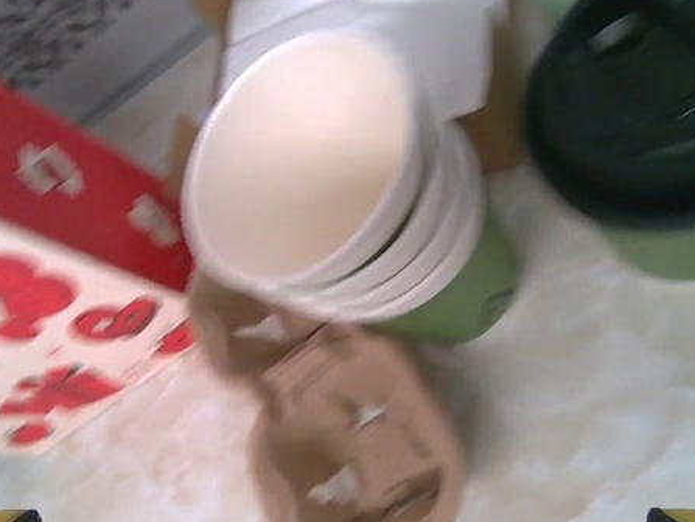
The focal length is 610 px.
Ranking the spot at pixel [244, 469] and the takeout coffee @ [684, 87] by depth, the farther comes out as the spot at pixel [244, 469].
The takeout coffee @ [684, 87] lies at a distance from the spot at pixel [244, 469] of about 0.296 meters.
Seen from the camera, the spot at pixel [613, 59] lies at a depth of 0.189 meters.
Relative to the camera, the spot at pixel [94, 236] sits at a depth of 0.318 meters.
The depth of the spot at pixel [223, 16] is 0.460 meters.
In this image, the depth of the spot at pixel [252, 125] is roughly 0.214 meters.
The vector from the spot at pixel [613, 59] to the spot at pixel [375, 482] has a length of 0.221 meters.
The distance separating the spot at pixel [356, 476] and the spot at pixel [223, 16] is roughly 0.340 meters.
